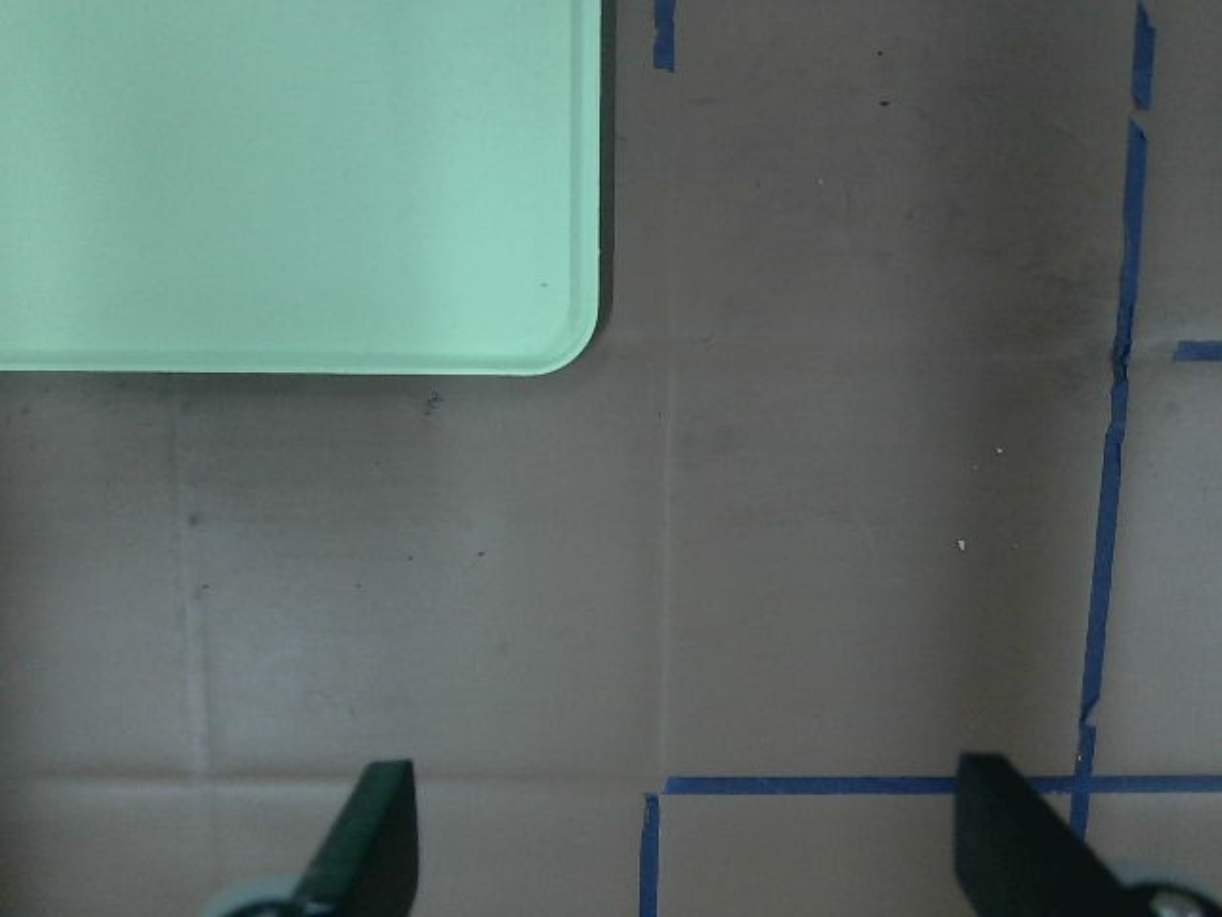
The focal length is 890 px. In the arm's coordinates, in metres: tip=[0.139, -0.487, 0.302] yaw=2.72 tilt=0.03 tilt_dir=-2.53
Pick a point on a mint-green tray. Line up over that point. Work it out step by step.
Mint-green tray: pixel (252, 186)
Going straight down, the gripper lands at: (633, 529)
Error right in the picture: about -0.182 m
Error up in the picture: about 0.175 m
Picture right, in the arm's axes = (cos(yaw), sin(yaw)) = (cos(2.72), sin(2.72)) = (-0.912, 0.409)
Picture up, in the arm's axes = (-sin(yaw), cos(yaw)) = (-0.409, -0.912)
Move = error right * picture right + error up * picture up = -0.182 * (-0.912, 0.409) + 0.175 * (-0.409, -0.912) = (0.094, -0.234) m
Goal = tip + move = (0.139, -0.487) + (0.094, -0.234) = (0.233, -0.721) m
Length of the move = sqrt(0.094^2 + (-0.234)^2) = 0.252 m
Lined up before the move (within 0.02 m)? 0.252 >= 0.02, so no
